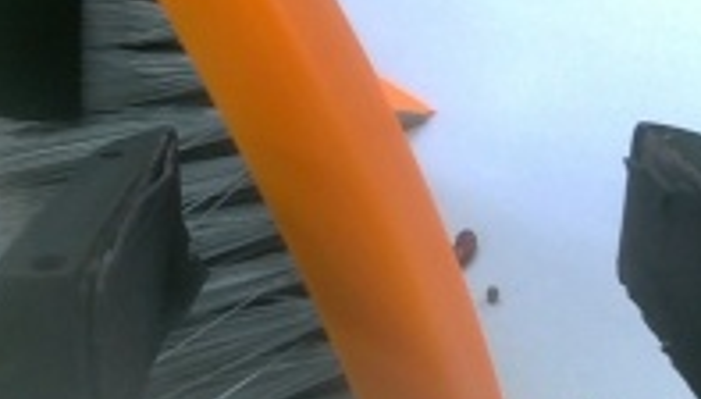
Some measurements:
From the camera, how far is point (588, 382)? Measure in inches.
About 8.8 in
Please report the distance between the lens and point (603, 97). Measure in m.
About 0.329 m
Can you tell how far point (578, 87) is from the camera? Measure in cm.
About 34.0 cm
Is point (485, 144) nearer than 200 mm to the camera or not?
Nope
